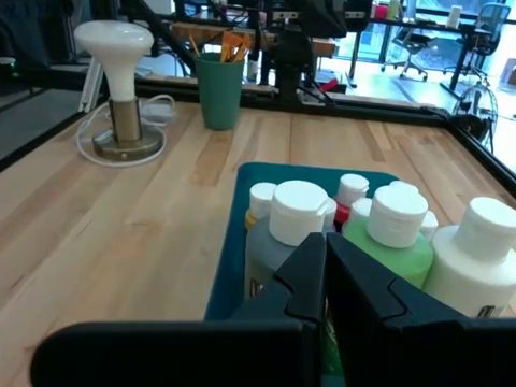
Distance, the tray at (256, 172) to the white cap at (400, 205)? Looks like 9.9 inches.
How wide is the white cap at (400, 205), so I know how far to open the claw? I'd estimate 1.0 inches.
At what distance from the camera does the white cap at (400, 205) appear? 6.8 inches from the camera.
